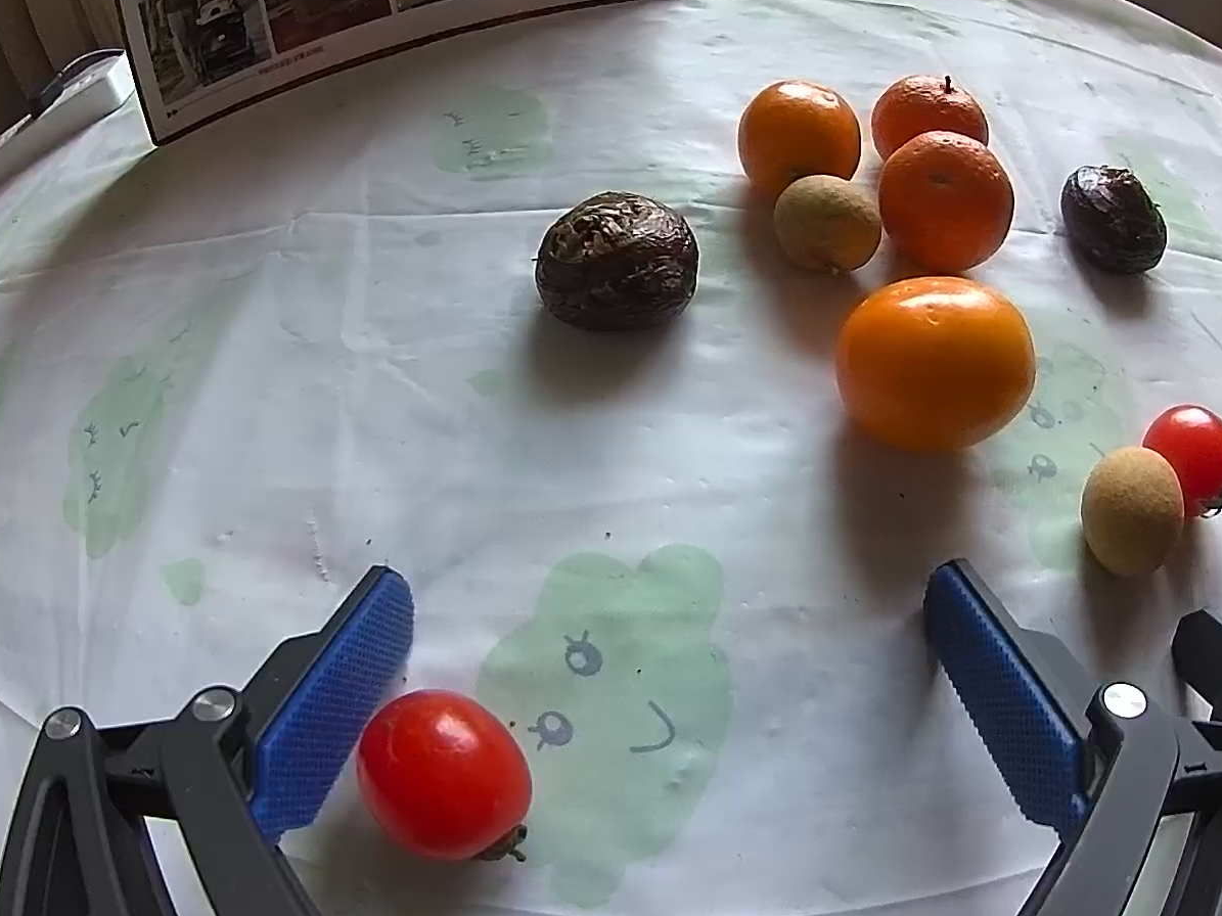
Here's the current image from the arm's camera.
Q: If I tell you to grab whichever is farther right in the image, which do you take, the dark mottled fruit @ <621, 257> or the largest orange @ <933, 358>?
A: the largest orange
Q: As the camera sees it, on which side, left or right, is the dark mottled fruit @ <621, 257> free to be touched without a sideways swipe also catching the largest orange @ <933, 358>?
A: left
